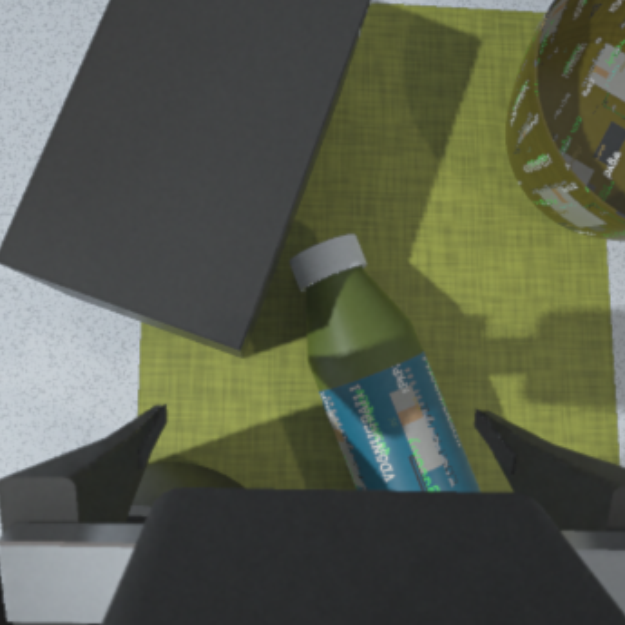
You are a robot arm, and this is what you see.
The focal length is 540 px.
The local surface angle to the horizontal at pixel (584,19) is 72°.
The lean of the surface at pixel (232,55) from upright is 90°.
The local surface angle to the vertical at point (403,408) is 87°.
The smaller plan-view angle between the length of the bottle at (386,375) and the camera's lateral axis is 69°.
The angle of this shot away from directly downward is 10°.
